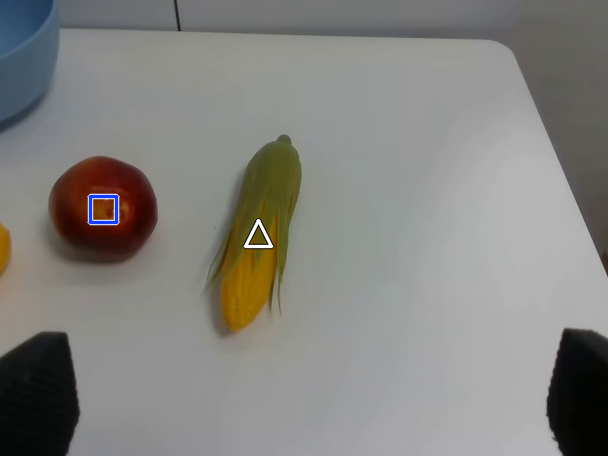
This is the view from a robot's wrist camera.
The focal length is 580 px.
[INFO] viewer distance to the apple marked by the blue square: 417 millimeters
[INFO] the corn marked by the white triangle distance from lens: 442 millimeters
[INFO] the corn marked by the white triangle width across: 49 millimeters
